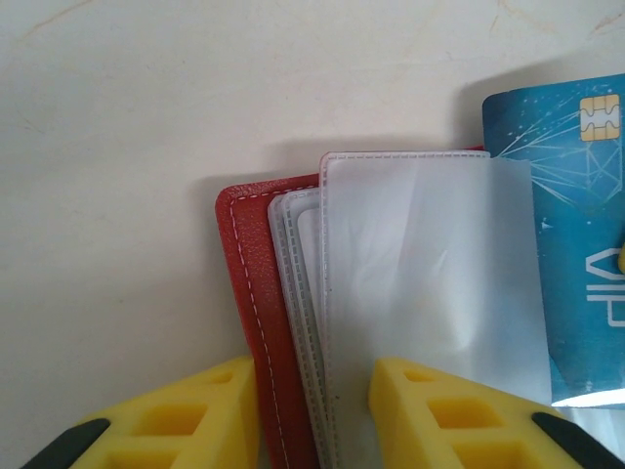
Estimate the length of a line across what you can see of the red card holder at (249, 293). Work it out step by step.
Real span: about 6.2 cm
Edges: (266, 443), (267, 181)
Span in pixels = sqrt((267 - 266)^2 + (443 - 181)^2) = 262 px
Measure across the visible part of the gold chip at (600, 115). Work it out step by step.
Real span: about 1.1 cm
Edges: (600, 96), (600, 140)
Span in pixels = 140 - 96 = 44 px
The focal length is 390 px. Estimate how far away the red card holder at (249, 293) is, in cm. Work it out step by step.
Depth = focal length * real span / span in pixels = 390 * 6.2 / 262 = 9.2 cm
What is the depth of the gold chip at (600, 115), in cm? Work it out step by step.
Depth = focal length * real span / span in pixels = 390 * 1.1 / 44 = 9.8 cm
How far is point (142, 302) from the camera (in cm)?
9.2
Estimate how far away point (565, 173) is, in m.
0.09
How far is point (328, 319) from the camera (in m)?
0.09
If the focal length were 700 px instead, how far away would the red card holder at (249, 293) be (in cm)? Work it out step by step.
Depth = focal length * real span / span in pixels = 700 * 6.2 / 262 = 16.6 cm
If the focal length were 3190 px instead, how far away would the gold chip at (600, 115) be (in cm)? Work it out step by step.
Depth = focal length * real span / span in pixels = 3190 * 1.1 / 44 = 79.8 cm
